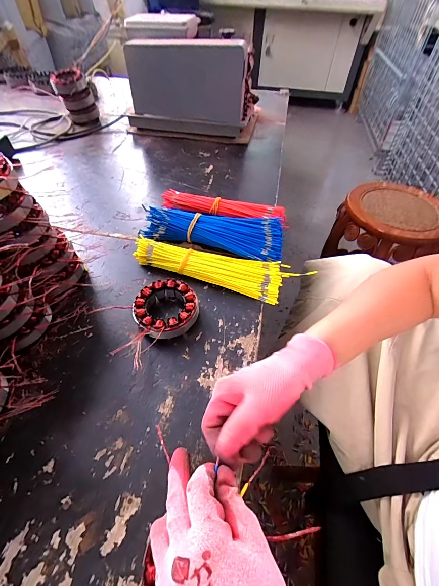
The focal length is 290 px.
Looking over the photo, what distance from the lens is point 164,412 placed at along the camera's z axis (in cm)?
33.2

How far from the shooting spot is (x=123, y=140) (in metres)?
0.795

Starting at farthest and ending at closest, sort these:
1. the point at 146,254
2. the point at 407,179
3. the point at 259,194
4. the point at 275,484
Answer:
the point at 407,179, the point at 275,484, the point at 259,194, the point at 146,254

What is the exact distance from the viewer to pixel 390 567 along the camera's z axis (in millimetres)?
322

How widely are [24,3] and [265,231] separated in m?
1.992

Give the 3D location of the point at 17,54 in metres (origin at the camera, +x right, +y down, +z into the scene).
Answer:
(-0.909, -1.076, 1.305)

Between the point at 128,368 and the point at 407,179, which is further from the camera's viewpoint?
the point at 407,179

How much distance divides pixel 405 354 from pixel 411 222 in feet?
1.998

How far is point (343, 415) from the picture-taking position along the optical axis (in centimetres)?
42.0

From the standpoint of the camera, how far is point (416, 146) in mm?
1174

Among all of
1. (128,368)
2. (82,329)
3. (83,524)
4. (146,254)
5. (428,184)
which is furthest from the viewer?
(428,184)

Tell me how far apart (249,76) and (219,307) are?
68.4 cm

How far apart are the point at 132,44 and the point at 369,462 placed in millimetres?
993

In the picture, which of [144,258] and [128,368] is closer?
[128,368]

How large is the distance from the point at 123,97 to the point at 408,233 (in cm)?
98.0

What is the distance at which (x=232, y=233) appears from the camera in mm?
491

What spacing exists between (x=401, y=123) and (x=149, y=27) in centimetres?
128.8

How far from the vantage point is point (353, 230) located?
3.017 ft

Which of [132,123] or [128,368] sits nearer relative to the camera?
[128,368]

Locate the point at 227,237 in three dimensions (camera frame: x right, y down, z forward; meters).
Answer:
(0.014, -0.094, 0.491)

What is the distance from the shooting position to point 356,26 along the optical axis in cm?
201.0

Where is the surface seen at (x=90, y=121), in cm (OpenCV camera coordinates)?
(-37.8, -50.1, 84.7)

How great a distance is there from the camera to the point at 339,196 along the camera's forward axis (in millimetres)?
1615
